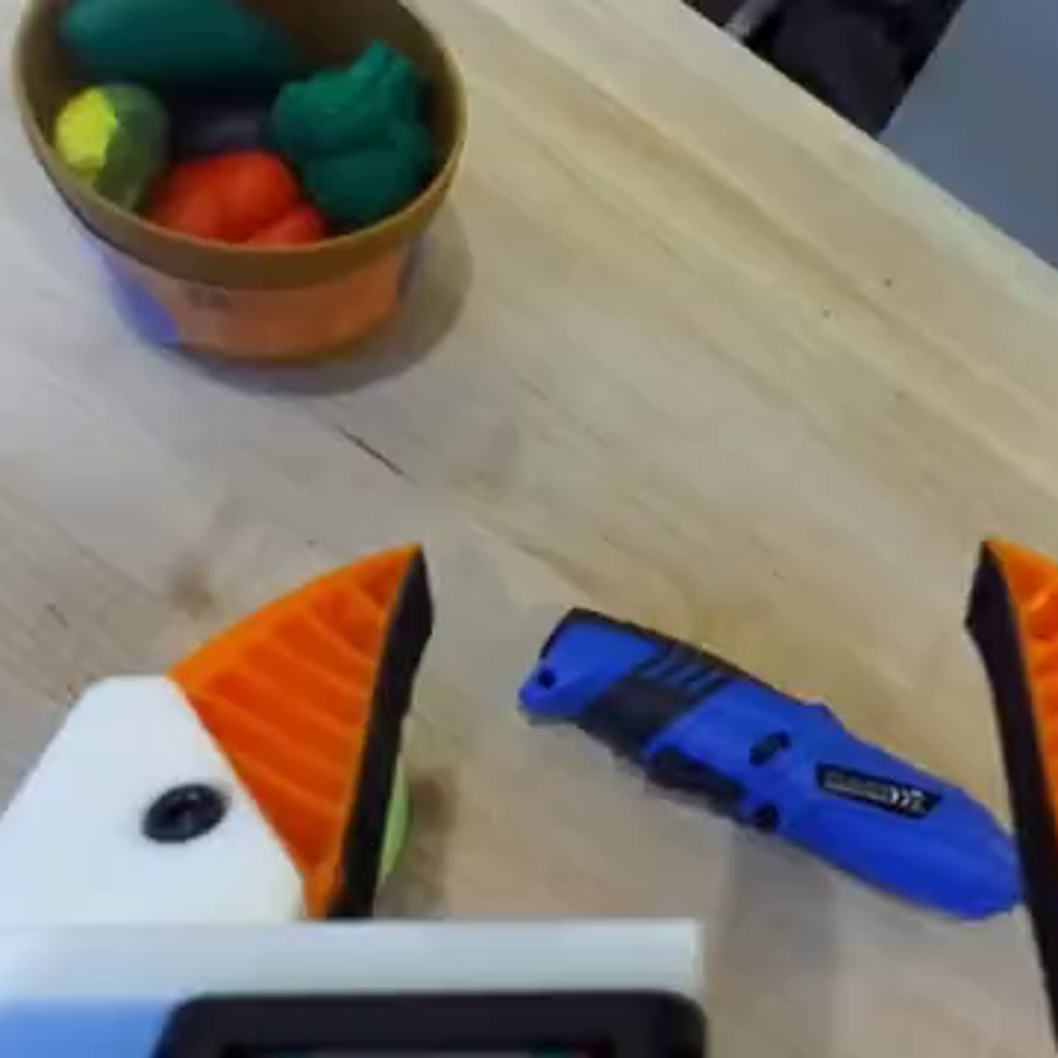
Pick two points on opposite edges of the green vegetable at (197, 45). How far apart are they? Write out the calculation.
Actual span ≈ 7.8 cm
Endpoints: (66, 45), (292, 45)
Span in pixels = 292 − 66 = 226 px
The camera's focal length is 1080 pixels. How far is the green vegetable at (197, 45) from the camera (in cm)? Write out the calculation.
Depth = focal length × actual span / span in pixels = 1080 × 7.8 / 226 = 37.3 cm
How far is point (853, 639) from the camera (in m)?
0.459
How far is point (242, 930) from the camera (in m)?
0.100
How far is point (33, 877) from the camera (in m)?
0.107
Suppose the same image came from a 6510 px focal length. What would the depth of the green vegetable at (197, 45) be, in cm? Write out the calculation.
Depth = focal length × actual span / span in pixels = 6510 × 7.8 / 226 = 224.7 cm
